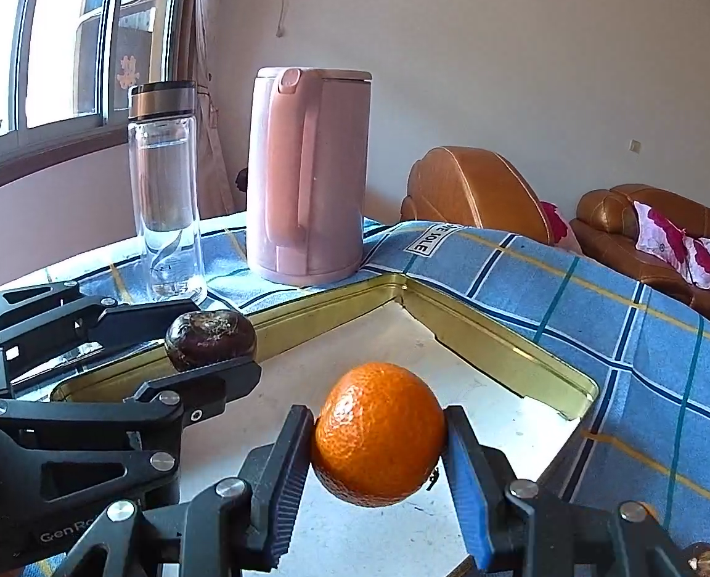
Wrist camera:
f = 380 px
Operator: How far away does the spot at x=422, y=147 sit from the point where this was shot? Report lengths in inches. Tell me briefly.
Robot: 90.9 in from the camera.
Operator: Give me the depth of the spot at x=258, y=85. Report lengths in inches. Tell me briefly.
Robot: Roughly 13.3 in from the viewpoint.
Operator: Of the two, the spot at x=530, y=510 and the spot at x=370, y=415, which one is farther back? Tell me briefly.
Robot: Probably the spot at x=370, y=415.
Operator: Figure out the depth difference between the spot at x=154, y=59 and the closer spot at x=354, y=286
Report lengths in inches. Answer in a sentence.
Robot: The gap is 52.2 in.
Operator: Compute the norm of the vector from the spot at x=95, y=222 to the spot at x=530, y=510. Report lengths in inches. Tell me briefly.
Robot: Best guess: 64.9 in.
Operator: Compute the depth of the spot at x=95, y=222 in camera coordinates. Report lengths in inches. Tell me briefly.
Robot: About 49.5 in.
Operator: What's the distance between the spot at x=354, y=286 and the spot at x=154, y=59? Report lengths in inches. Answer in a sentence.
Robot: It comes to 85.7 in.
